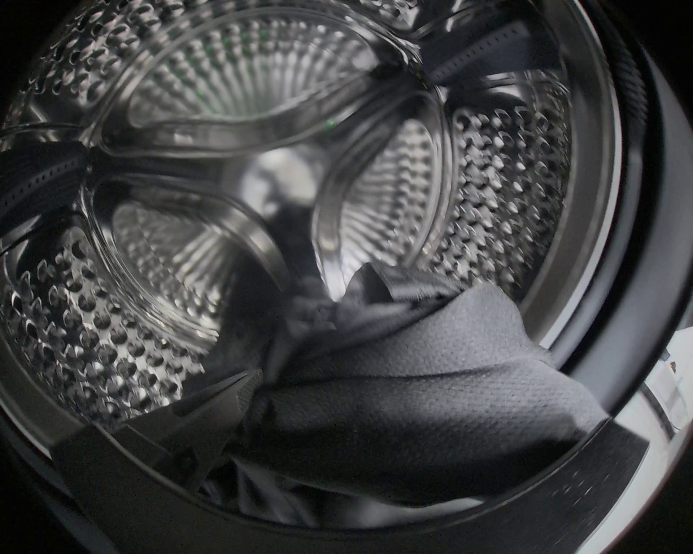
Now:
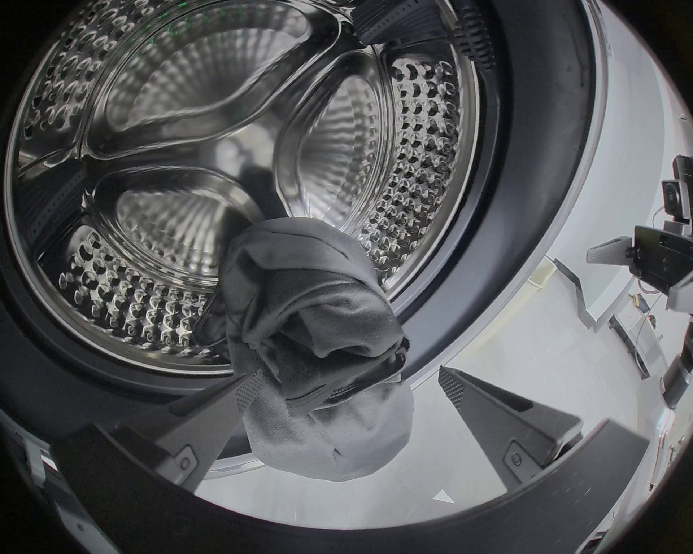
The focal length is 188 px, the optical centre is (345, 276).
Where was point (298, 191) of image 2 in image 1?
[337, 246]
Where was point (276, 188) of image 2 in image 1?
[311, 238]
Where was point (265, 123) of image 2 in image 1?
[308, 158]
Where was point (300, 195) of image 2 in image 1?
[338, 250]
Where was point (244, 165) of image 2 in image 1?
[275, 202]
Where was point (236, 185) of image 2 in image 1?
[260, 226]
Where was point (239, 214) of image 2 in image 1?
[257, 263]
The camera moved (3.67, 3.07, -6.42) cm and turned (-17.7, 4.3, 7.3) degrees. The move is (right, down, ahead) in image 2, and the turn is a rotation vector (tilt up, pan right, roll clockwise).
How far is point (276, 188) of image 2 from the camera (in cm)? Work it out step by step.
Match in image 1: (311, 238)
Lens distortion: too large to triangulate
Depth by eye ≈ 25.4 cm
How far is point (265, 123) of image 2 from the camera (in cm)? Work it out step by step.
Match in image 1: (308, 158)
Lens distortion: too large to triangulate
Depth by eye ≈ 19.0 cm
